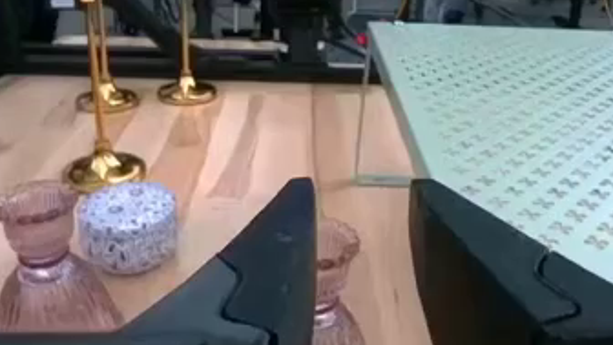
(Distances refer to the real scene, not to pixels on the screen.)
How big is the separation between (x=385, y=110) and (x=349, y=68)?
0.099 meters

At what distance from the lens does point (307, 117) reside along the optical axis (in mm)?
610

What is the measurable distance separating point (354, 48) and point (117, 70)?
0.958 ft

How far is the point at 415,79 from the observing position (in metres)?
0.322

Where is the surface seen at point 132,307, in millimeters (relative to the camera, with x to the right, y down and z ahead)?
(-101, 77, 354)

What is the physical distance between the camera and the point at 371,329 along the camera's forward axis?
345mm

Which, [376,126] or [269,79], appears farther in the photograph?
[269,79]

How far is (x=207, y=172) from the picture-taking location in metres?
0.501

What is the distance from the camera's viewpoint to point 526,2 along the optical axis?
4.417 metres

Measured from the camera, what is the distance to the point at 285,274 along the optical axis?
0.232 ft

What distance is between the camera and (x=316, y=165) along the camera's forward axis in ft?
1.706

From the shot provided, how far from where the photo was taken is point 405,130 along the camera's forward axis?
0.272 meters

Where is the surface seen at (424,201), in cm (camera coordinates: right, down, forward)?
(1.9, 0.5, 9.7)

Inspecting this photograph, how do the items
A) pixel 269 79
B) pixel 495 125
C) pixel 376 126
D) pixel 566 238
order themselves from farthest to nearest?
pixel 269 79 > pixel 376 126 > pixel 495 125 > pixel 566 238

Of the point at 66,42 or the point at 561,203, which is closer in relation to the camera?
the point at 561,203

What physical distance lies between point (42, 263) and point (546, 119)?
0.827 ft

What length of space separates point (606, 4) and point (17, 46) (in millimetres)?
4537

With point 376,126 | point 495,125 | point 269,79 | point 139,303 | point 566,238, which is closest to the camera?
point 566,238

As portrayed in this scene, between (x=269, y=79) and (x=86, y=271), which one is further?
(x=269, y=79)

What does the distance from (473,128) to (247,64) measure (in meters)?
0.481

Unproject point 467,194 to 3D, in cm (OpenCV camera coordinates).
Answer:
(5.8, 0.7, 21.2)

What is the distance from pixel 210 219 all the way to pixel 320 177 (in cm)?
10.6

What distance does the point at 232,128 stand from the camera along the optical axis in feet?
1.910
